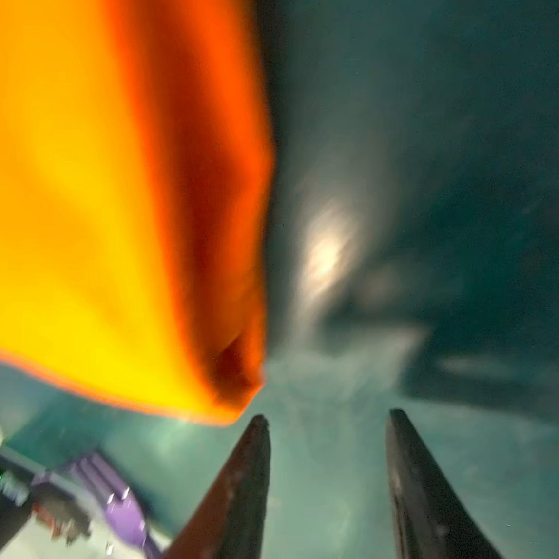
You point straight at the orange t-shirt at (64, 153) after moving 2.2 inches left and 2.9 inches up.
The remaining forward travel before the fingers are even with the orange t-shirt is 0.6 inches.
